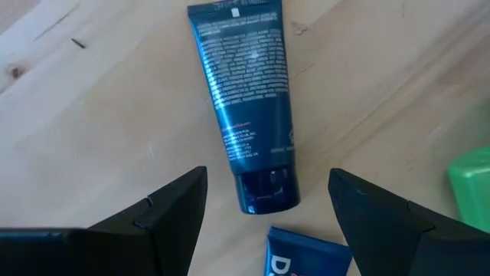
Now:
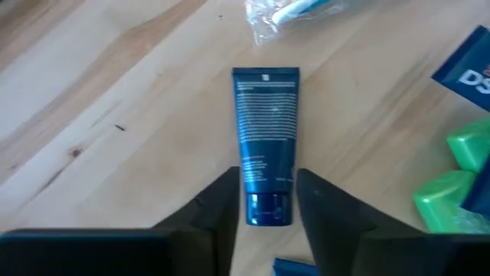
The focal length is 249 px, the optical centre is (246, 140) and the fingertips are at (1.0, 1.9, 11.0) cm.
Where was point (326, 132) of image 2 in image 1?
[350, 81]
